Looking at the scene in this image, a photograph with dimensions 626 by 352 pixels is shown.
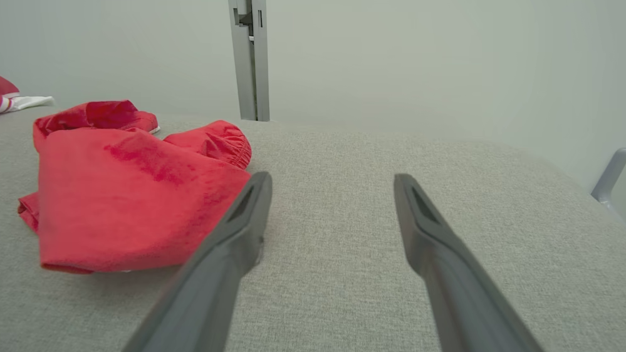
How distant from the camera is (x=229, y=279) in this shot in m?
0.076

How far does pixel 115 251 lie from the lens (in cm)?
18.8

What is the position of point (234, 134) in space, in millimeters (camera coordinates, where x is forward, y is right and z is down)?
(325, -83, -44)

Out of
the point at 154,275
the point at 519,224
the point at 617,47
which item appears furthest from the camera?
the point at 617,47

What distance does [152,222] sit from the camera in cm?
20.9

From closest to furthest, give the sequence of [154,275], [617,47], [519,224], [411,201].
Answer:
[411,201]
[154,275]
[519,224]
[617,47]

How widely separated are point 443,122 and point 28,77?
1.087 m

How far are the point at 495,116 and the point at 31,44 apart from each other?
1.168m

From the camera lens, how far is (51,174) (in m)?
0.234

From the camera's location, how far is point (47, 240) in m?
0.183

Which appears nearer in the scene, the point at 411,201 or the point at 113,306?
the point at 411,201

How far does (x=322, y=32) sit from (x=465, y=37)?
1.035 feet

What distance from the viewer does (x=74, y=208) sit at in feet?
0.687

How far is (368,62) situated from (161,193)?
593mm

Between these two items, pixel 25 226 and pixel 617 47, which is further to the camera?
pixel 617 47

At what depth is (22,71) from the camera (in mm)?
780

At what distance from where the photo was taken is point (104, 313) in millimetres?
212

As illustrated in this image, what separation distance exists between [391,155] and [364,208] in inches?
4.94

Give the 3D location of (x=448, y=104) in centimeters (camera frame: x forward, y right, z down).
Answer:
(73.2, 33.2, -17.3)

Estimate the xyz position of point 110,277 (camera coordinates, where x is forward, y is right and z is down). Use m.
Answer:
(0.232, -0.149, 0.075)

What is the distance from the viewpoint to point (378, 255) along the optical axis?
25.8 centimetres

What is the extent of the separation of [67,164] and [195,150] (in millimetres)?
97
